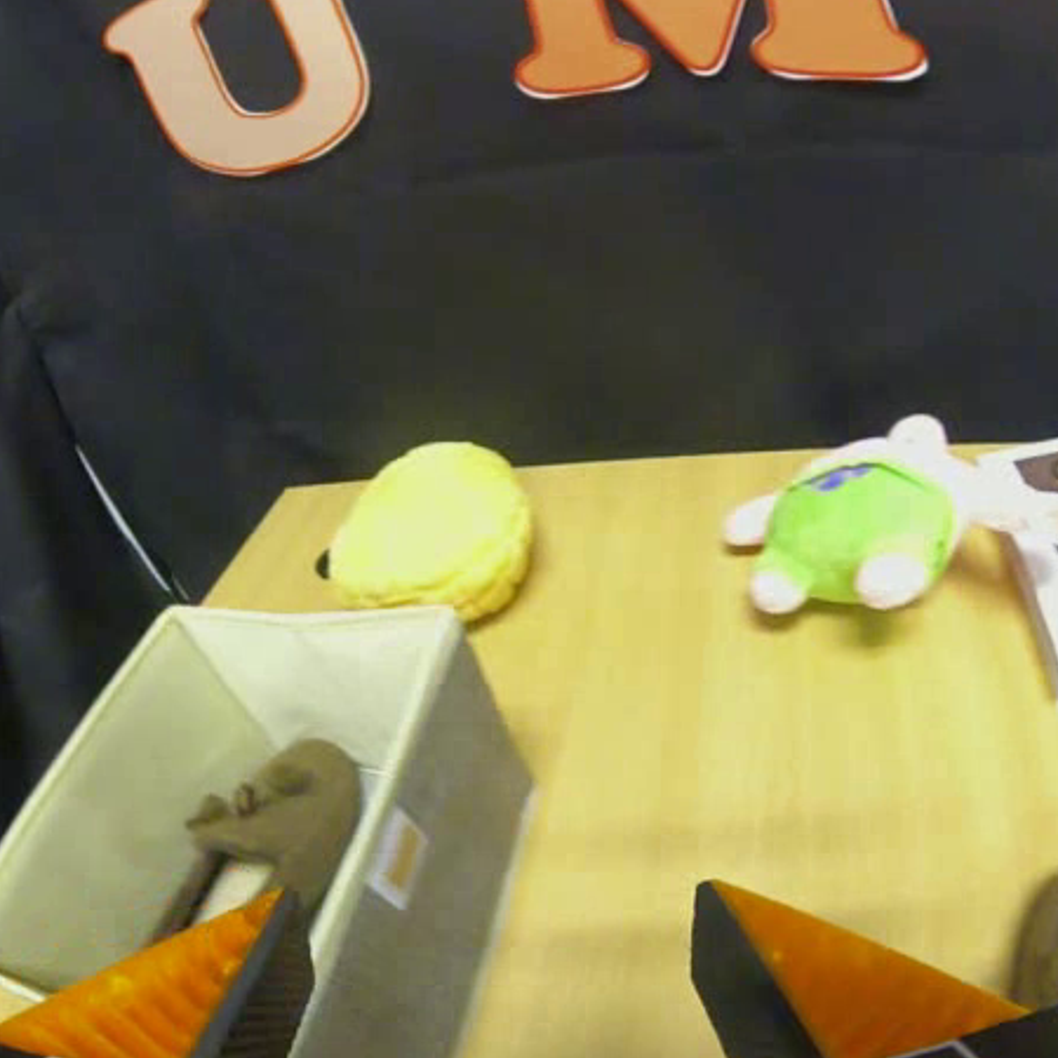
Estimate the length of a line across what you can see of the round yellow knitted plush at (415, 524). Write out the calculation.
Real size ≈ 14.1 cm
Endpoints: (345, 515), (534, 541)
Apparent size = √((534 − 345)² + (541 − 515)²) = 191 px
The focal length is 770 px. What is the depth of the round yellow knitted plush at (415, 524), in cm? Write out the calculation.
Depth = focal length × real size / apparent size = 770 × 14.1 / 191 = 56.8 cm
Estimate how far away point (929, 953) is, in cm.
30.1
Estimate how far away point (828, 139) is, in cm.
50.5
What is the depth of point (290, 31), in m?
0.55
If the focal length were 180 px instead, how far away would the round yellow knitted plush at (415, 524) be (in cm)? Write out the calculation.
Depth = focal length × real size / apparent size = 180 × 14.1 / 191 = 13.3 cm
